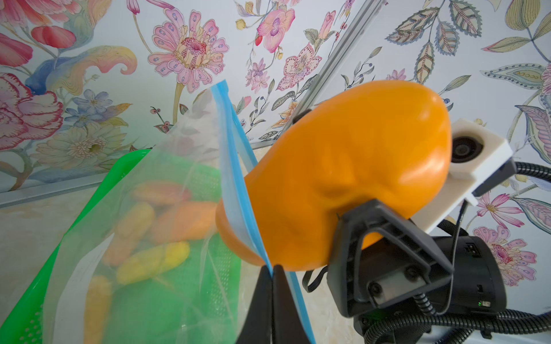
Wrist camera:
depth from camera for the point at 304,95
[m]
It's roughly 0.761m from the lens.
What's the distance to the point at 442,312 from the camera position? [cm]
It's roughly 15.3cm from the lens.
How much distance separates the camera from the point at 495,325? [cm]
Depth: 14.3cm.
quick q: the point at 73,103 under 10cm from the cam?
No
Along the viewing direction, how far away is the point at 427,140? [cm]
Close to 8.1cm.
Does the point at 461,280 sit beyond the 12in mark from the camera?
No
